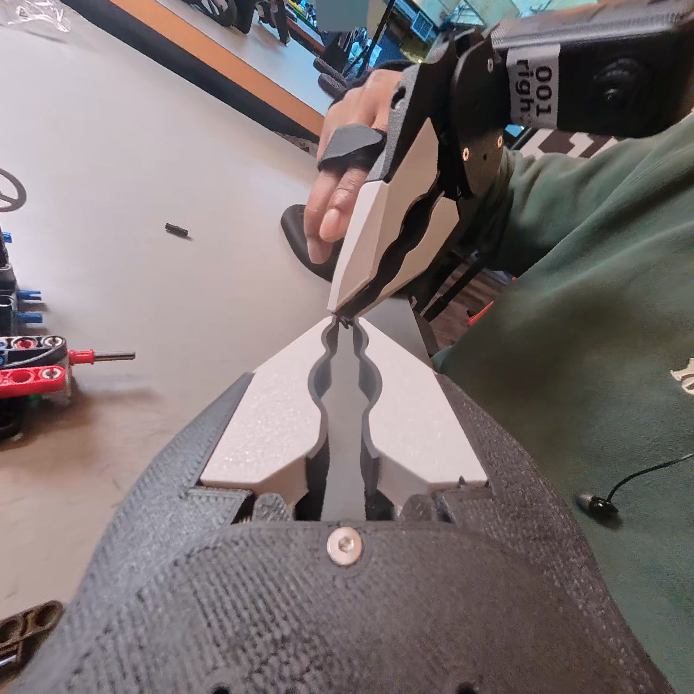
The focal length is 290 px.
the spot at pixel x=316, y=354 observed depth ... 0.105 m.
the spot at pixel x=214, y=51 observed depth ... 0.441 m.
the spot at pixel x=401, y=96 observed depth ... 0.135 m.
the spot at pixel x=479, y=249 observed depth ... 0.381 m.
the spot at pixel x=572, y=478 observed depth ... 0.193 m.
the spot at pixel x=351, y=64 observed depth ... 3.026 m.
